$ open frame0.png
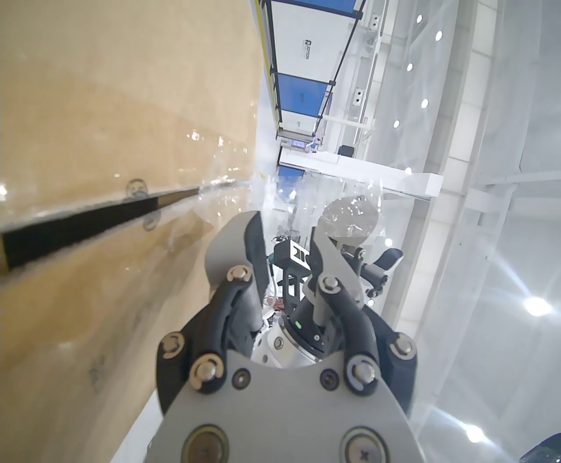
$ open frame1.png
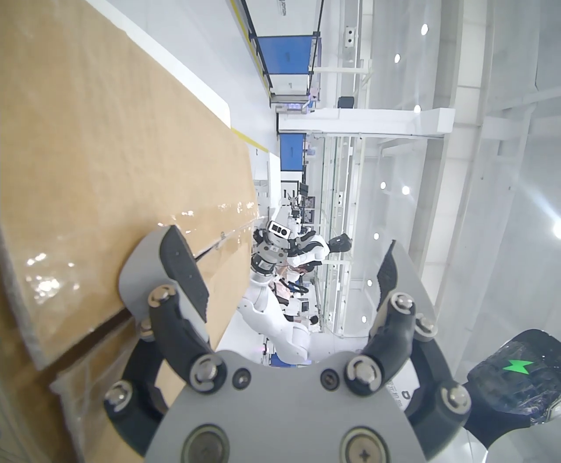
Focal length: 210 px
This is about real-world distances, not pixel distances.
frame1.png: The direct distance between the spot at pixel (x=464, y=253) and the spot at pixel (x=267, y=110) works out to 7.27 metres.
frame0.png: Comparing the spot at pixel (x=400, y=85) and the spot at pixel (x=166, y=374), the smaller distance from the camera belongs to the spot at pixel (x=166, y=374).
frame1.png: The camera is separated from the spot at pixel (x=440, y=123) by 6.15 metres.
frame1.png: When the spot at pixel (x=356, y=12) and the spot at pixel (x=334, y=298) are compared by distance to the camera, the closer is the spot at pixel (x=356, y=12).
